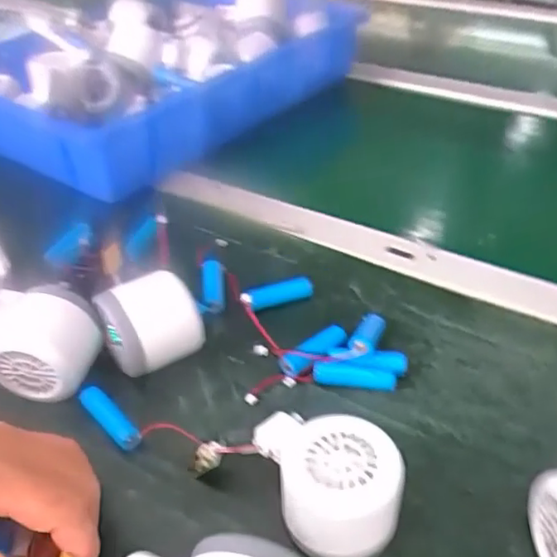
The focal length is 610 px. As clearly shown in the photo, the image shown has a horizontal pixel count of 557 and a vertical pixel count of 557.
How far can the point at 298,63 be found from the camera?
685 mm

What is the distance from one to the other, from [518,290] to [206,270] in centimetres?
23.7

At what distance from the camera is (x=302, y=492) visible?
0.275m

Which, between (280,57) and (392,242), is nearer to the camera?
(392,242)

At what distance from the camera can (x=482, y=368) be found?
0.397 metres

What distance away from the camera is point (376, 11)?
1095 mm

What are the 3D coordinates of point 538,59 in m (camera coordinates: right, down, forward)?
(0.437, -0.361, 1.066)

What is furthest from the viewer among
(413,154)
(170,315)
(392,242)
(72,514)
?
(413,154)

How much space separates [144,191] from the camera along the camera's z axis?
0.611 meters

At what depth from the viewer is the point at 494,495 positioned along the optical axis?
1.055 ft

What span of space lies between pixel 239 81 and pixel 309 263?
26.0 cm

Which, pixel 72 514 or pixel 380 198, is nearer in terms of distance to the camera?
pixel 72 514

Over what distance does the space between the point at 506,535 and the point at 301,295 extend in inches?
8.82

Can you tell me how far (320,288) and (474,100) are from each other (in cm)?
37.9

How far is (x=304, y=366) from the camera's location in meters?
0.392

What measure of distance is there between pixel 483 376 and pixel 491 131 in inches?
16.72

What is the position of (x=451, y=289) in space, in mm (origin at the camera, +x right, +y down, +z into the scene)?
(133, 10, 466)

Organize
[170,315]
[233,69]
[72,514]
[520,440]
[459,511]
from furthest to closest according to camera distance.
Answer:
[233,69], [170,315], [520,440], [459,511], [72,514]

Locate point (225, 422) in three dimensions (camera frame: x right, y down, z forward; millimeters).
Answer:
(-33, 91, 370)

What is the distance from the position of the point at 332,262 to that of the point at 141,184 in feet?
0.738

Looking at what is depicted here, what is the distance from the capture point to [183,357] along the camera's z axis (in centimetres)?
41.5

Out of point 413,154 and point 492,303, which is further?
point 413,154

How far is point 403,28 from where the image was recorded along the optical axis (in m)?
1.113
